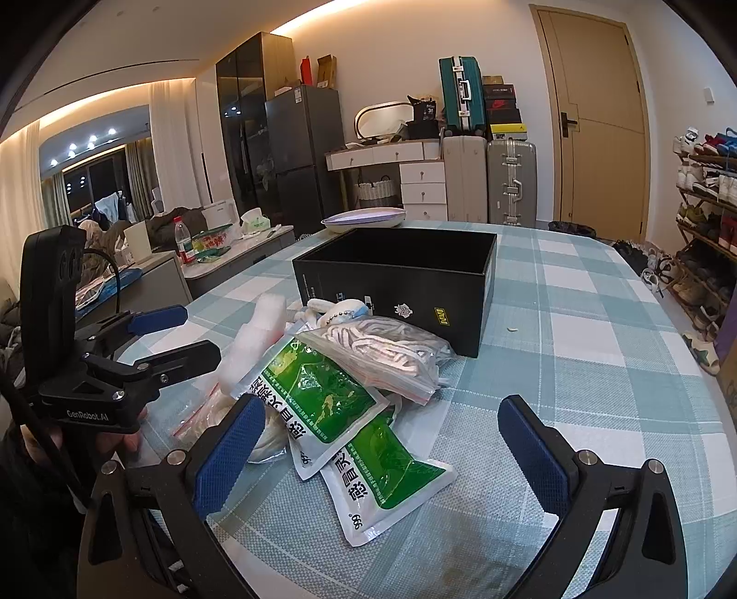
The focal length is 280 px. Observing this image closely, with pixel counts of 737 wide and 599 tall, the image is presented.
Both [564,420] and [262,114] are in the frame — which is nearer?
[564,420]

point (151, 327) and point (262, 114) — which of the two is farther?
point (262, 114)

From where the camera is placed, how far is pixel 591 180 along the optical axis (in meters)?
1.648

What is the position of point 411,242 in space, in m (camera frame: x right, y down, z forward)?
(0.034, -0.089, 0.321)

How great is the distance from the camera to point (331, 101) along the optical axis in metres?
2.044

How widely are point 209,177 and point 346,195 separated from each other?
1.944 metres

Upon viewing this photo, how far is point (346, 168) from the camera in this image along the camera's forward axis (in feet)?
6.909

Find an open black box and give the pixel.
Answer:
[401, 277]

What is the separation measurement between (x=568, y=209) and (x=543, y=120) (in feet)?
2.593

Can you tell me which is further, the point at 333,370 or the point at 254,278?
the point at 254,278

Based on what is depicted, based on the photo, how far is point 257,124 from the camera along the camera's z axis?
2.168m

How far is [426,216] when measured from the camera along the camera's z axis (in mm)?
2046

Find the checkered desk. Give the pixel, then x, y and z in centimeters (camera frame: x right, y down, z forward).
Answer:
(599, 332), at (22.1, 1.4, 22.6)

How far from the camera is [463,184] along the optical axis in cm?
177.9

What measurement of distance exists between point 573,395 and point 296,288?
0.356 metres

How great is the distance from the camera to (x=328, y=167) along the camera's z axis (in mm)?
2152

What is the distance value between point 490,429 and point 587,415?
0.253 ft

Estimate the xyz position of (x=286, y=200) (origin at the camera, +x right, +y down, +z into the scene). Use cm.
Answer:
(-91.3, -113.2, 243.2)

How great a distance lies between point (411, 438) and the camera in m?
0.167
